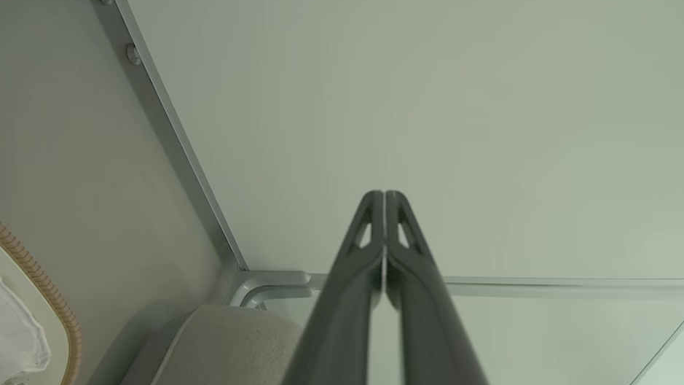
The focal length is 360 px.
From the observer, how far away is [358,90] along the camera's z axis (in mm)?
569

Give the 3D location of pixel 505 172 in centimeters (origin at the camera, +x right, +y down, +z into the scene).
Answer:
(29.9, -3.7, 62.0)

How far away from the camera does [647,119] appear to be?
508 mm

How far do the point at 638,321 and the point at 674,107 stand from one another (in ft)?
2.077

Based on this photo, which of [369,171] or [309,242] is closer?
[369,171]

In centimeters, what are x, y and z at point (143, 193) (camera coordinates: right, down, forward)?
(-36.9, 0.1, 69.2)

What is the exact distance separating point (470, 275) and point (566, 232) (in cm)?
23.3

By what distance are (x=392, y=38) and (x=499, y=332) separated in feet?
2.703

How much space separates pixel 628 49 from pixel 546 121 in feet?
0.478

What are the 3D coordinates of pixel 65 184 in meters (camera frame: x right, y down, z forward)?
(-0.402, -0.011, 0.540)

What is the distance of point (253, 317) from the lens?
67.9 centimetres

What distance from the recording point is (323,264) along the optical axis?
0.855 metres

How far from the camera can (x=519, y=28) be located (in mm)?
466

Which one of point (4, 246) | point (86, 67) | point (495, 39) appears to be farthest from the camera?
point (86, 67)

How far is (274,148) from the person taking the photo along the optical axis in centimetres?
66.7

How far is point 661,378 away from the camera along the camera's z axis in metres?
1.037

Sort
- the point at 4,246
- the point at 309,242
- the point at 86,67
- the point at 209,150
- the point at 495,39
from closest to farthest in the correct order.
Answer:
the point at 4,246 < the point at 495,39 < the point at 86,67 < the point at 209,150 < the point at 309,242

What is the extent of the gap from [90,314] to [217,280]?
366 millimetres

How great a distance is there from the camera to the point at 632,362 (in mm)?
944

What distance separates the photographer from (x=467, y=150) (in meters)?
0.605

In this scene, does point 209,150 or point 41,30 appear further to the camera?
point 209,150

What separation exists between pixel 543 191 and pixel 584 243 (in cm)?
18.6

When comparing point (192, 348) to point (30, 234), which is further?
point (192, 348)
